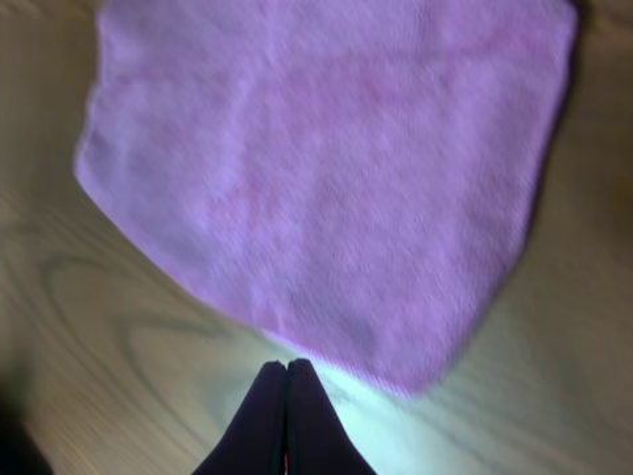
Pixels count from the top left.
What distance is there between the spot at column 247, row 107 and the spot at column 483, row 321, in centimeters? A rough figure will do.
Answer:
approx. 17 cm
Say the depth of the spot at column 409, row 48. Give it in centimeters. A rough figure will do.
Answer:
approx. 20 cm
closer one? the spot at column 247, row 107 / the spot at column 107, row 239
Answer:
the spot at column 247, row 107
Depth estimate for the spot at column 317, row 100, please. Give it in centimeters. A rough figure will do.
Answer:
approx. 22 cm
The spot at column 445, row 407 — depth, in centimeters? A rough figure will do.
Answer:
approx. 20 cm
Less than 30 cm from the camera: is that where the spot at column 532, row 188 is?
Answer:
yep
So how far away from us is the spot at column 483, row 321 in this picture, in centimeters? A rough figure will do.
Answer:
approx. 19 cm
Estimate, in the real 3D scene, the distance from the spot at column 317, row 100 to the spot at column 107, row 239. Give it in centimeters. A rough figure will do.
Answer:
approx. 19 cm
